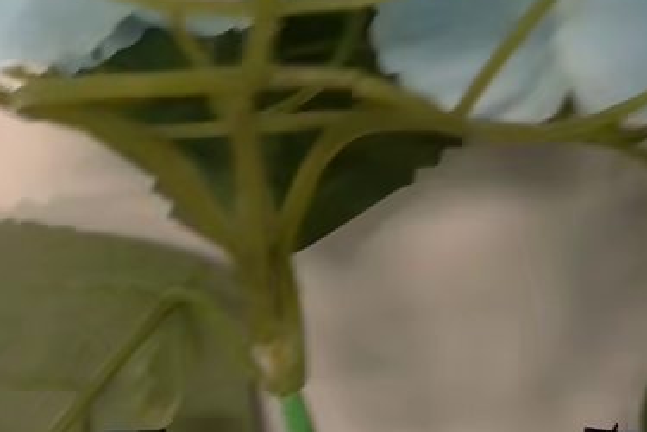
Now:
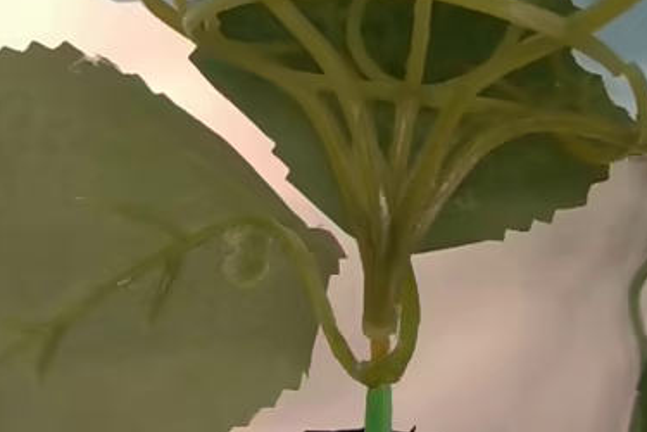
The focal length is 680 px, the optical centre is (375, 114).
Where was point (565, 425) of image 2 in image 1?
out of view
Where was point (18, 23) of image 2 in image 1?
out of view
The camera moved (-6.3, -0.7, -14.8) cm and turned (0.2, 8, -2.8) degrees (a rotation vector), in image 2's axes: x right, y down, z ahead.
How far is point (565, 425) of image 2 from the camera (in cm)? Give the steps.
In image 1: out of view, so can't triangulate
Depth by eye ≈ 27.3 cm
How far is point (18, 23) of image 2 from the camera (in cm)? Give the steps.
In image 1: out of view, so can't triangulate
Depth by eye ≈ 23.4 cm
